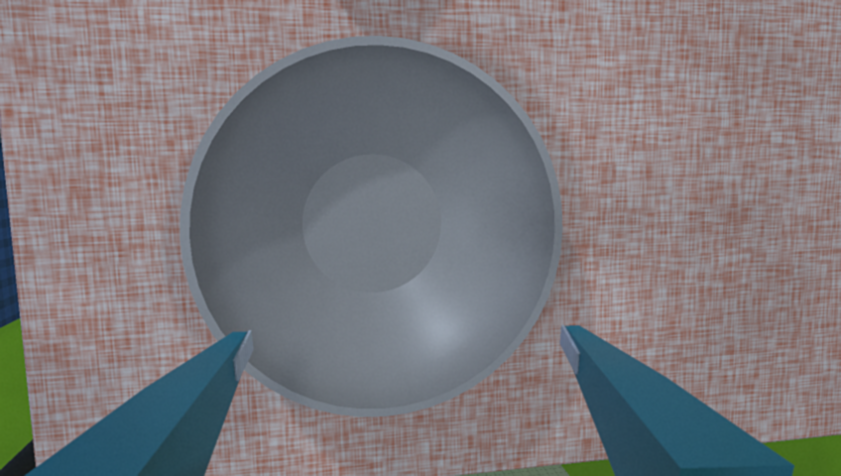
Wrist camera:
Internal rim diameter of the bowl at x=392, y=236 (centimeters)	20
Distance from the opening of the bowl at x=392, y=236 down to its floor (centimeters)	5
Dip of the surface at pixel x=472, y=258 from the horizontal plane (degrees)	33
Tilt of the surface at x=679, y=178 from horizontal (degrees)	0
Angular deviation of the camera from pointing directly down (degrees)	12
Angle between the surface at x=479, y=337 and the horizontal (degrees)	48
